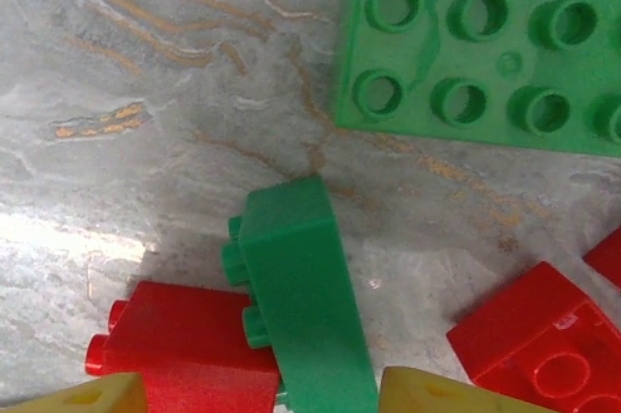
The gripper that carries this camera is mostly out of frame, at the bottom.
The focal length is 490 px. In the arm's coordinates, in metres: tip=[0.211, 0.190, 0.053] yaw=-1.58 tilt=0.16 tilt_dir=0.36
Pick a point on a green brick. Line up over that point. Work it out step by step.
Green brick: at (451, 52)
Going straight down, the gripper lands at: (267, 354)
Gap right in the image ≈ 0.035 m
Gap up in the image ≈ 0.062 m
Image right, in the arm's axes = (cos(yaw), sin(yaw)) = (cos(-1.58), sin(-1.58)) = (-0.009, -1.000)
Image up, in the arm's axes = (-sin(yaw), cos(yaw)) = (1.000, -0.009)
Move = gap right * image right + gap up * image up = 0.035 * (-0.009, -1.000) + 0.062 * (1.000, -0.009) = (0.062, -0.036) m
New position = tip + move = (0.211, 0.190) + (0.062, -0.036) = (0.273, 0.154) m
Distance to move = sqrt(0.062^2 + (-0.036)^2) = 0.072 m
Lined up before the move (within 0.02 m)? 0.072 >= 0.02, so no
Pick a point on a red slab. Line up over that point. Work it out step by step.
Red slab: at (177, 334)
Going straight down, the gripper lands at: (267, 354)
Gap right in the image ≈ -0.021 m
Gap up in the image ≈ 0.001 m
Image right, in the arm's axes = (cos(yaw), sin(yaw)) = (cos(-1.58), sin(-1.58)) = (-0.009, -1.000)
Image up, in the arm's axes = (-sin(yaw), cos(yaw)) = (1.000, -0.009)
Move = gap right * image right + gap up * image up = -0.021 * (-0.009, -1.000) + 0.001 * (1.000, -0.009) = (0.001, 0.021) m
New position = tip + move = (0.211, 0.190) + (0.001, 0.021) = (0.212, 0.211) m
Distance to move = sqrt(0.001^2 + 0.021^2) = 0.021 m
Lined up before the move (within 0.02 m)? 0.021 >= 0.02, so no
